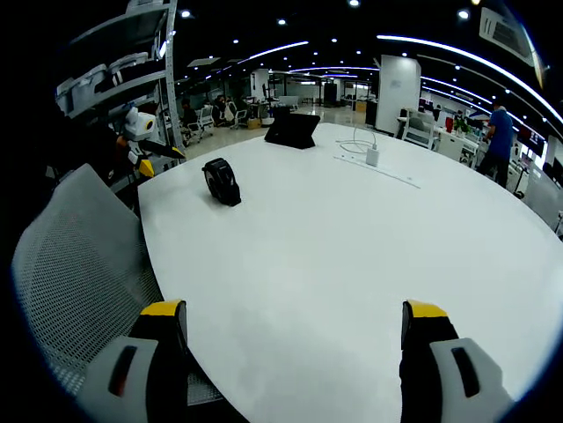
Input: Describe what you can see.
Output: Between two gripper fingers with yellow parts, I see a white table holding a small black object, a flat black item and a white cabled item, with chairs, desks and a person in blue in the room beyond.
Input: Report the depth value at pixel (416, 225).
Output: I'd say 0.309m.
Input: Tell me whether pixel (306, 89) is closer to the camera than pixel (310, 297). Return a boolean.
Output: False
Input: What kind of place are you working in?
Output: It looks like a large open-plan office or workspace with a dark ceiling and strip lights.
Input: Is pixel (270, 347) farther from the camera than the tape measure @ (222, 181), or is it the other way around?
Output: The tape measure @ (222, 181), it's more distant.
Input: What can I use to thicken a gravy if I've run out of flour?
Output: Cornstarch mixed with cold water.
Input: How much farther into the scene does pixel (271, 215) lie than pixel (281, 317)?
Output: That's about 0.154m.
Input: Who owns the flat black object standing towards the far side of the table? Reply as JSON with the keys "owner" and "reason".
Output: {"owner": null, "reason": "The photo doesn't show who it belongs to."}
